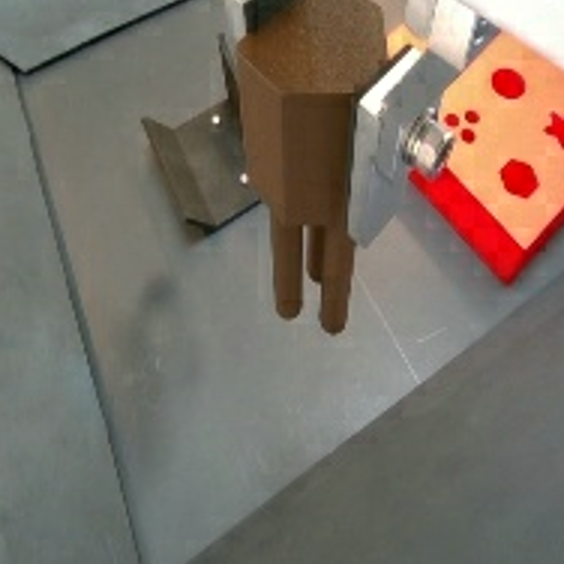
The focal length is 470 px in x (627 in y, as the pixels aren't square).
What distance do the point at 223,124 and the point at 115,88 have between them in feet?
0.51

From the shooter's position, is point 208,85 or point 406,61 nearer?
point 406,61

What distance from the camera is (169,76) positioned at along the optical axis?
22.80 inches

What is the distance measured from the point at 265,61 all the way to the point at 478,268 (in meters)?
0.38

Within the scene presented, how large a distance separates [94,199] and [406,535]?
404mm

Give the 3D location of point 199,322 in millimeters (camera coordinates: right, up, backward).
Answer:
(-78, -28, -448)

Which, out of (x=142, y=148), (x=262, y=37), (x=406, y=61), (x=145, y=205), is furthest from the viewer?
(x=142, y=148)

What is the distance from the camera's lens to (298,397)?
1.356ft

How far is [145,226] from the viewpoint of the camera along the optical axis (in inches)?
19.46

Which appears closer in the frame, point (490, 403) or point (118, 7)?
point (490, 403)

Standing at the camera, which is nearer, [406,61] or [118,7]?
[406,61]

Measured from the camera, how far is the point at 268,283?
458 mm

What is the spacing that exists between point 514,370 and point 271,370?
20.0 cm

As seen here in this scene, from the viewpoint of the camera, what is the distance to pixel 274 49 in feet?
0.40

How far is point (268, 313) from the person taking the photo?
44.6 centimetres

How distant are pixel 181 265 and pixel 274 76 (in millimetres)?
371

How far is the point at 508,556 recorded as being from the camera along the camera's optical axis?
0.784 feet

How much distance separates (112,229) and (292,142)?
1.365 ft

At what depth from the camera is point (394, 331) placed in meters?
0.43

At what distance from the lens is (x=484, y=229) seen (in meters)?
0.43

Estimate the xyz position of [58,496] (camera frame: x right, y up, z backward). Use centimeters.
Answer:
(-16.4, -11.8, -35.2)

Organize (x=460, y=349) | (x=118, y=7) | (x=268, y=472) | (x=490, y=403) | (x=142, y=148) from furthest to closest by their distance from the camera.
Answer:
(x=118, y=7)
(x=142, y=148)
(x=460, y=349)
(x=268, y=472)
(x=490, y=403)

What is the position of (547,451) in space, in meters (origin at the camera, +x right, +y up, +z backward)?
(0.160, -0.077, -0.279)
